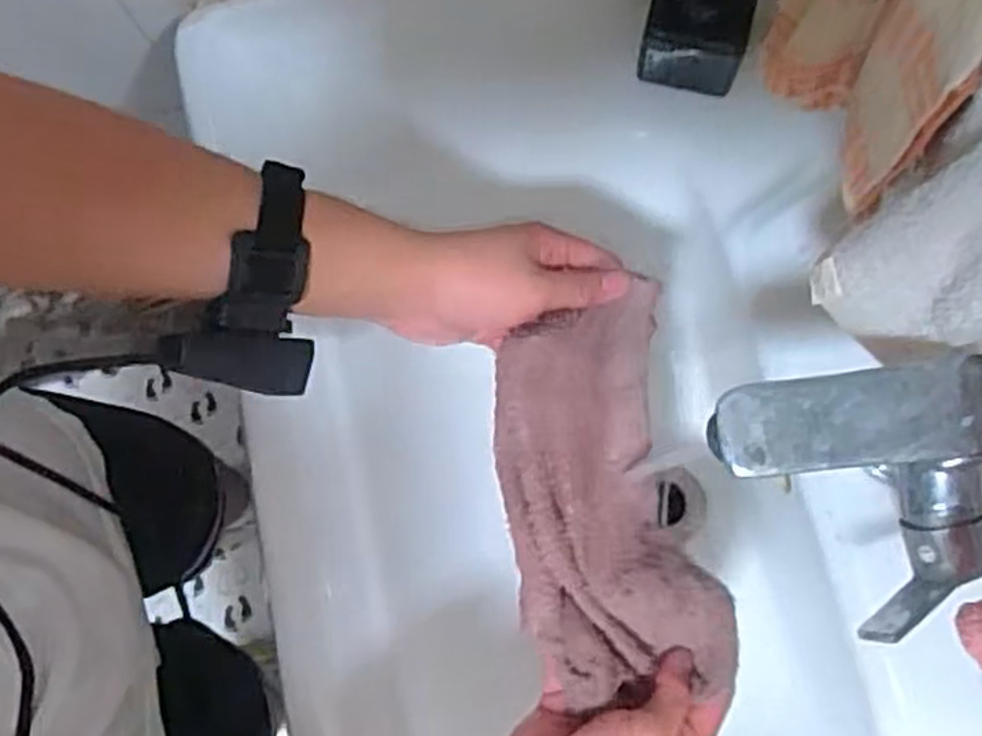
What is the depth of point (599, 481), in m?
0.468
